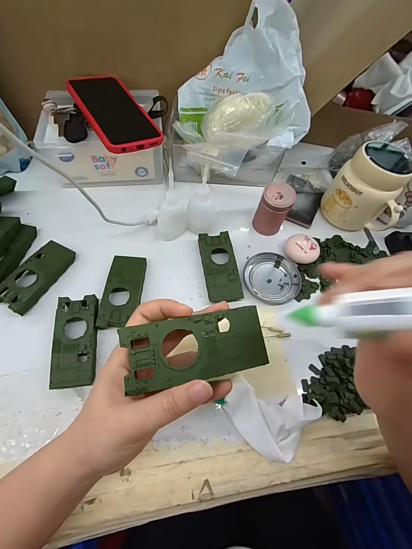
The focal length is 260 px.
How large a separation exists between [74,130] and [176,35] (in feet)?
0.742

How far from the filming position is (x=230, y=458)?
26.7cm

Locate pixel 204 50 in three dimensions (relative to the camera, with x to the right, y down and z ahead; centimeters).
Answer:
(-0.4, -35.5, 41.4)

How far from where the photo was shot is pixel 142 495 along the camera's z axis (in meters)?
0.245

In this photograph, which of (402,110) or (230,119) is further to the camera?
(402,110)

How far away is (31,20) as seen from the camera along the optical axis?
1.223 feet

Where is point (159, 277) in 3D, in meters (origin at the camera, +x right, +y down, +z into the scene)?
(-0.067, 0.005, 0.362)

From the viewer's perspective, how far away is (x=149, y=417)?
0.526 feet

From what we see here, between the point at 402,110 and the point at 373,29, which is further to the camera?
the point at 402,110

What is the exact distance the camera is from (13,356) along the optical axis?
29.3 centimetres

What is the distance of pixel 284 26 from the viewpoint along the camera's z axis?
1.321 ft

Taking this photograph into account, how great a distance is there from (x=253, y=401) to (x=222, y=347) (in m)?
0.136

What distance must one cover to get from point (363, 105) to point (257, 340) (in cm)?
50.2

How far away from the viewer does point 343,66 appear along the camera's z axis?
388mm

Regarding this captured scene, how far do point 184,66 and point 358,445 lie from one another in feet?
1.900

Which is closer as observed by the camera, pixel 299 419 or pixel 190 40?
pixel 299 419

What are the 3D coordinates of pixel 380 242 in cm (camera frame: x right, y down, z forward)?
(27.9, -5.0, 43.1)

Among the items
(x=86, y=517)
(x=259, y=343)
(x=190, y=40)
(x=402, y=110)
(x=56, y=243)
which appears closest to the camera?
(x=259, y=343)

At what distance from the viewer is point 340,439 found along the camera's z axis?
283 mm

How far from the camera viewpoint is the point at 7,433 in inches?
10.18

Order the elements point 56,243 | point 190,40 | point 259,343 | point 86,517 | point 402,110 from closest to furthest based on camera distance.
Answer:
point 259,343 < point 86,517 < point 56,243 < point 190,40 < point 402,110

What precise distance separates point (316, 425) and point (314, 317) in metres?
0.210

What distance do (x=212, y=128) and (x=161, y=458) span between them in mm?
423
